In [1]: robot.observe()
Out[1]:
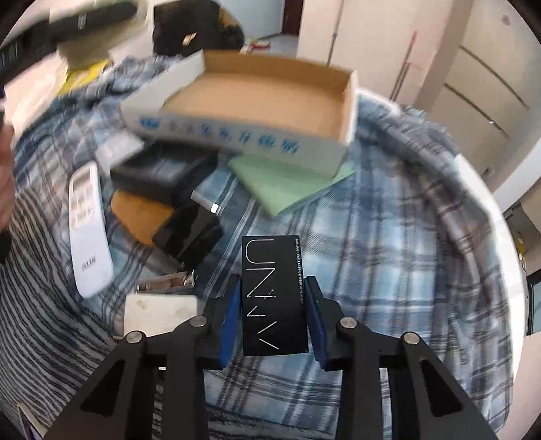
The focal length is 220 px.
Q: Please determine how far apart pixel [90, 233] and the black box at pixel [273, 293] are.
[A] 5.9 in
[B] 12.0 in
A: [A]
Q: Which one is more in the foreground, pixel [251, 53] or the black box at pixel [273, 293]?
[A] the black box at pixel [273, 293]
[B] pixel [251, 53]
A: [A]
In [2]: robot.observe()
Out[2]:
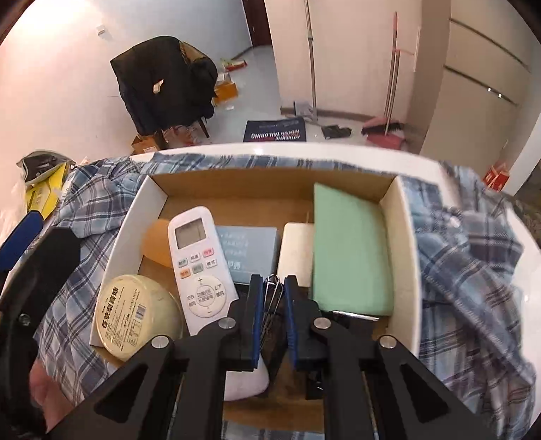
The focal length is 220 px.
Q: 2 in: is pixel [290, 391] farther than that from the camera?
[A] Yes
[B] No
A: [A]
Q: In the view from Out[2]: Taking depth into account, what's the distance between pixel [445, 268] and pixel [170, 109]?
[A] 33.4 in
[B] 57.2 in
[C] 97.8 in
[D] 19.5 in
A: [B]
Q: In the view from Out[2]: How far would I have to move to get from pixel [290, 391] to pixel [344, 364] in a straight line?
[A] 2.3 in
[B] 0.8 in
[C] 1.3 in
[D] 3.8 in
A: [D]
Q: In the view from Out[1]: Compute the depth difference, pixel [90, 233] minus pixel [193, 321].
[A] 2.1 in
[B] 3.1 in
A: [A]
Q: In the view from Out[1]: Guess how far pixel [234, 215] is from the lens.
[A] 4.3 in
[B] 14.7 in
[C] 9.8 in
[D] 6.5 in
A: [D]
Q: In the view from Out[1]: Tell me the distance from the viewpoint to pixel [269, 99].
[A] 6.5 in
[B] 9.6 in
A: [B]
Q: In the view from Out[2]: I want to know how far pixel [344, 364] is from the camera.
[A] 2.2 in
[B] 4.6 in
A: [A]
